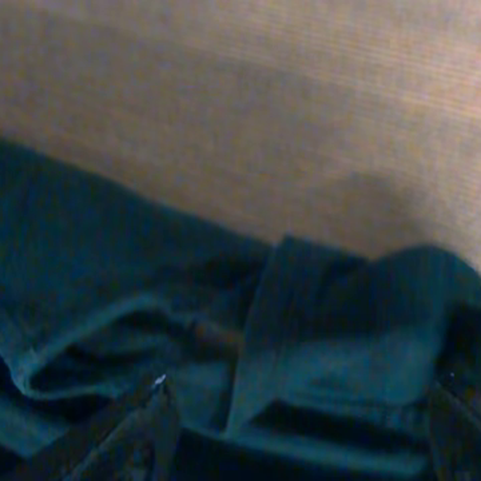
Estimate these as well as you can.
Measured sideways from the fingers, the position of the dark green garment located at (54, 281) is 10.0 cm to the left.
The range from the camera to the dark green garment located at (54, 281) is 17.4 cm.
